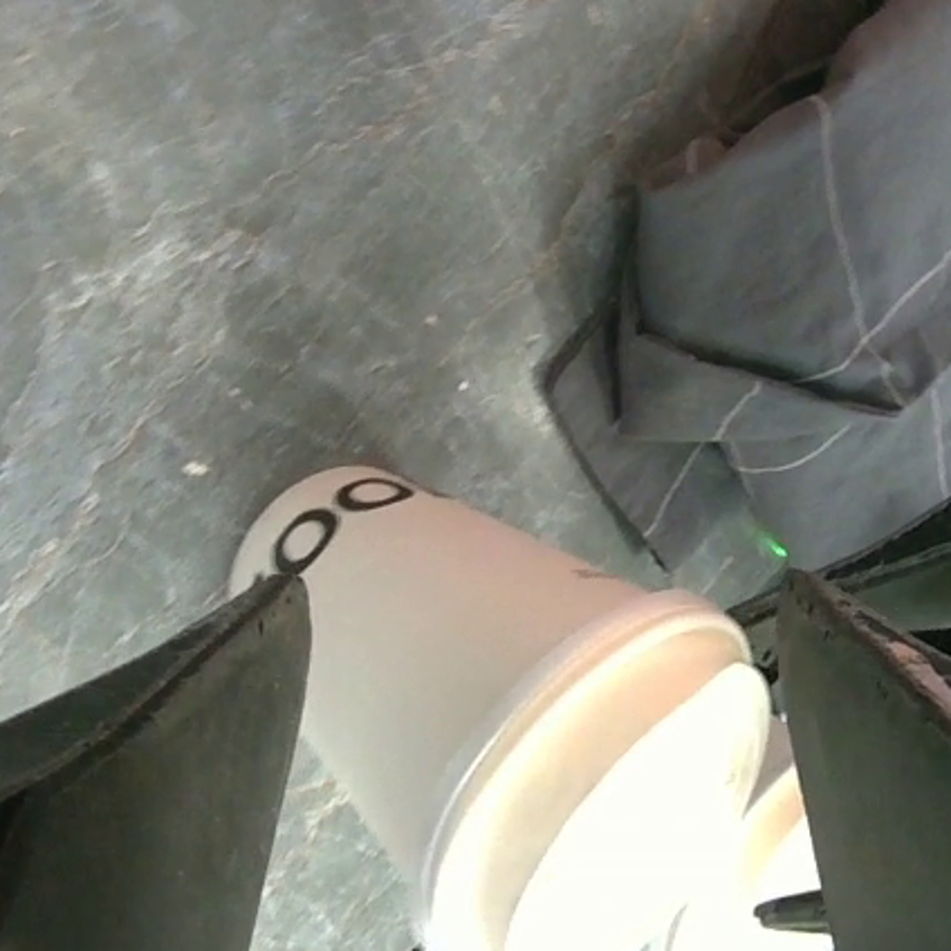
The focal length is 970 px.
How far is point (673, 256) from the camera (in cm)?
27.5
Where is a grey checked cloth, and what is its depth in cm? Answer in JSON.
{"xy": [842, 344], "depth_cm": 31.1}
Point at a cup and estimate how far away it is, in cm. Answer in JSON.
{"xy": [532, 696], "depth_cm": 17.1}
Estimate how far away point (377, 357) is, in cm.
25.5
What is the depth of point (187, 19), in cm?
19.3
